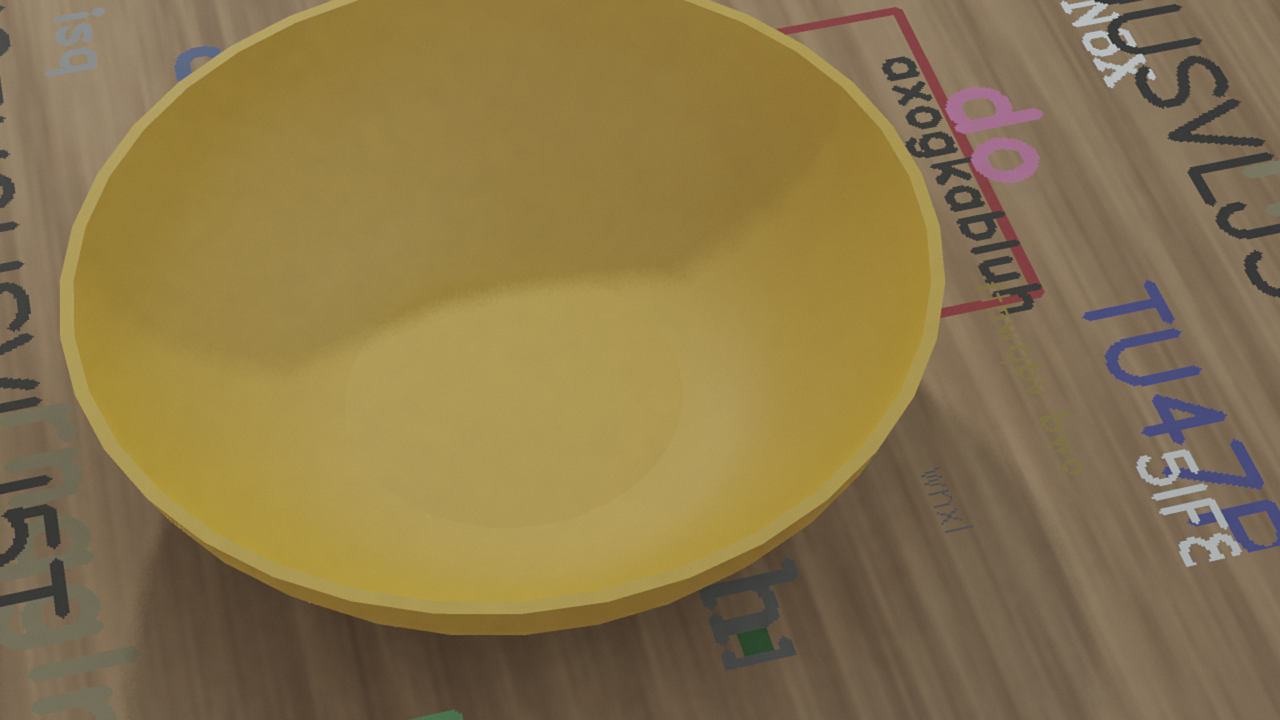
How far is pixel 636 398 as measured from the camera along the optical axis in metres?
0.572

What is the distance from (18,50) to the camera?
0.662m

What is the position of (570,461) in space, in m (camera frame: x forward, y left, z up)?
(0.560, 0.016, -0.023)

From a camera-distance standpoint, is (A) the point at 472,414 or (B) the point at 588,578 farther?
(A) the point at 472,414

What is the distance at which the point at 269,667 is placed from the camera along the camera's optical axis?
52.9cm

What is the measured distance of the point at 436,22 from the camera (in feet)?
1.981

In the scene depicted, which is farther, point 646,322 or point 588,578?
point 646,322

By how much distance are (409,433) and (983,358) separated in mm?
138

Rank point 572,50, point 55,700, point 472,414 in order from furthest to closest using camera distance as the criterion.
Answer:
point 572,50
point 472,414
point 55,700

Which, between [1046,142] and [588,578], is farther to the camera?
[1046,142]

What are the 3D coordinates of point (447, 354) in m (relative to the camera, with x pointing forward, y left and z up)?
(0.582, 0.046, 0.001)

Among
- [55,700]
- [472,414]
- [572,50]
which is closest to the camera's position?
[55,700]

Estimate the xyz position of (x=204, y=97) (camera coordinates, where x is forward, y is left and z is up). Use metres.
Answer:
(0.579, 0.103, 0.062)

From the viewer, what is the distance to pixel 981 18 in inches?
26.20

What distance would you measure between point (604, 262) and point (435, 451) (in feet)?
0.230

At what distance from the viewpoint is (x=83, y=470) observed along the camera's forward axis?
0.566 m

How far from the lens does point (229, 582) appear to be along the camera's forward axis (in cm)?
54.4

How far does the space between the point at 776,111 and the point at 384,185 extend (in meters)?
0.099

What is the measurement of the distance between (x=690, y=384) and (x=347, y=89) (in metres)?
0.114

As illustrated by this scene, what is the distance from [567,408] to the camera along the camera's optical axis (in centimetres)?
57.1

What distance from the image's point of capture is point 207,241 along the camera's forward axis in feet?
1.900

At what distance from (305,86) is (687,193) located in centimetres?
9.7

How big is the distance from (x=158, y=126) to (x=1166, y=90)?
0.263m
